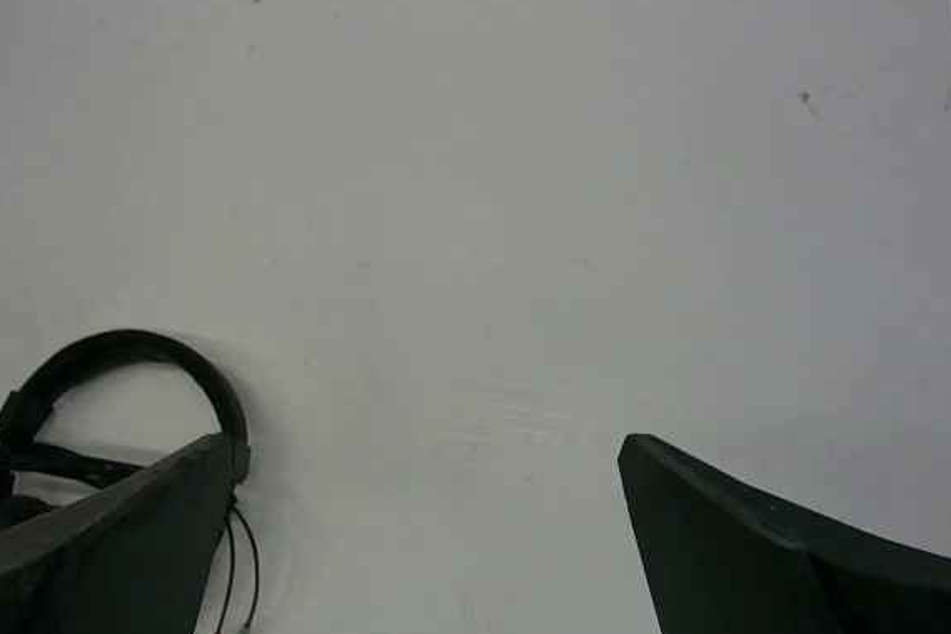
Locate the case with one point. No case in this image
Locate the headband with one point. 142,351
